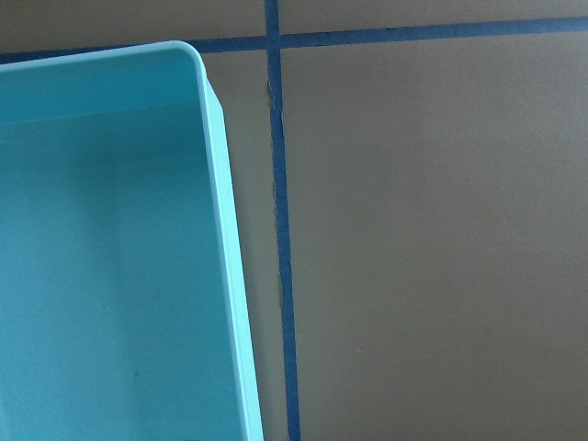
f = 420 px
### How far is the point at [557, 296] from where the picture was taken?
around 13.2in

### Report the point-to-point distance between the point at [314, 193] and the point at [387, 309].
around 4.3in

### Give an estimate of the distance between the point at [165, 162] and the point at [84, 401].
around 8.2in

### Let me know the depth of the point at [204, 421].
around 13.7in

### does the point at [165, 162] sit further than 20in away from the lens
nope

